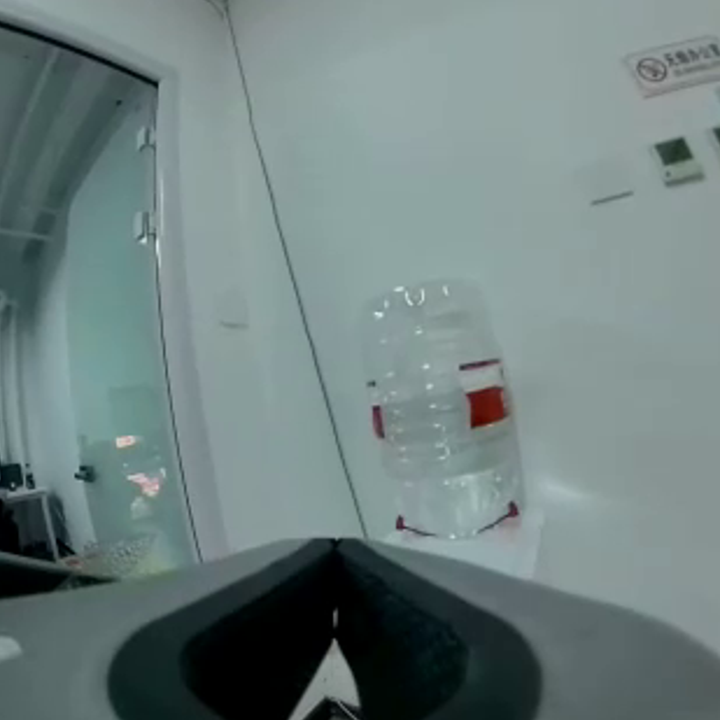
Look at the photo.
Input: How wide should I open the fingers to get around the dispenser bottle at pixel (446, 406) (mm)?
Output: 242
